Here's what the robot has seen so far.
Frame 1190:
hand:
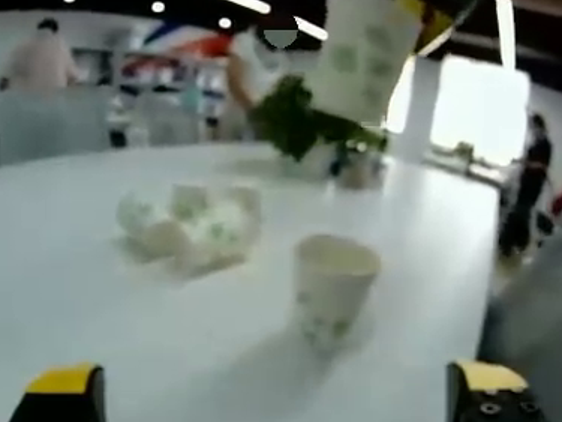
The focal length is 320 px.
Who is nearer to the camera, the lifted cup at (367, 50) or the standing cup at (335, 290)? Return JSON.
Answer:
{"estimate": "lifted cup"}
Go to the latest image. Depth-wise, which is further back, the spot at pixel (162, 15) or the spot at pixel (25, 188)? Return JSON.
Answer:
{"estimate": "spot at pixel (162, 15)"}
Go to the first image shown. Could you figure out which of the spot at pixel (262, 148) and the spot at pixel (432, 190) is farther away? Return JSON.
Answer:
{"estimate": "spot at pixel (262, 148)"}
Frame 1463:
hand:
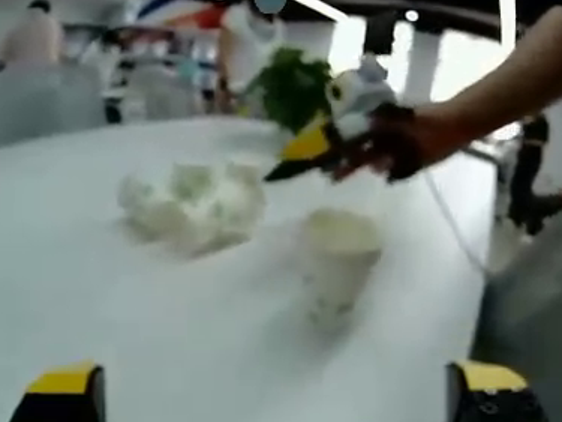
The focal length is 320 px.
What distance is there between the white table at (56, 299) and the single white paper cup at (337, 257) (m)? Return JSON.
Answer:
{"estimate_m": 0.263}
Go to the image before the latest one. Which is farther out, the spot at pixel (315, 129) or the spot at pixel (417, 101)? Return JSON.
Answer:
{"estimate": "spot at pixel (417, 101)"}
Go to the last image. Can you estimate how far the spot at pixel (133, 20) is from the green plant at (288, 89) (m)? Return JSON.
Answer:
{"estimate_m": 4.902}
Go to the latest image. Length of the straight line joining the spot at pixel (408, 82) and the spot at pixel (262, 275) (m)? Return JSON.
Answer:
{"estimate_m": 5.574}
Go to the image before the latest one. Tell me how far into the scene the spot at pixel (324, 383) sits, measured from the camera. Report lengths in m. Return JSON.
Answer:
{"estimate_m": 0.227}
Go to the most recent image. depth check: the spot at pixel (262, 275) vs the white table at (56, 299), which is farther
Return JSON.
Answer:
{"estimate": "spot at pixel (262, 275)"}
